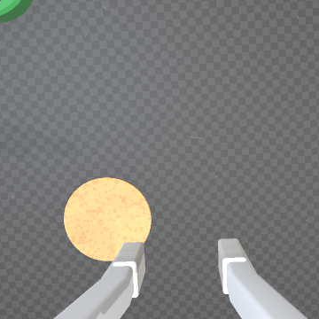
Where's the coaster at 106,217 relative to the claw, left or right?
Answer: left
From the tips of the fingers, how far forward along the approach axis is the coaster at 106,217 (inches)?
Answer: 8.1
